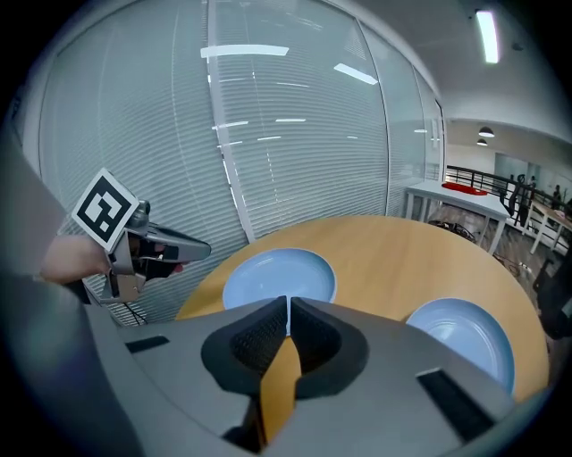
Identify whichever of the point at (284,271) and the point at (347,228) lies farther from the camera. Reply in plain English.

My answer is the point at (347,228).

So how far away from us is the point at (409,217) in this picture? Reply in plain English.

It's 1.198 meters away.

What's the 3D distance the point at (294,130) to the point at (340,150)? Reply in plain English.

The distance is about 0.287 meters.

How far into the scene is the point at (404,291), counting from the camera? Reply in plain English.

Roughly 0.231 meters.

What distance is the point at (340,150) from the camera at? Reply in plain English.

Approximately 0.660 meters.

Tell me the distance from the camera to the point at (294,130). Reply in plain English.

Looks like 0.535 meters.

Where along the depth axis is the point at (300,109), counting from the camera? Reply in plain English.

The depth is 0.507 meters.

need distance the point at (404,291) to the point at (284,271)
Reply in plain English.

They're about 0.301 meters apart.

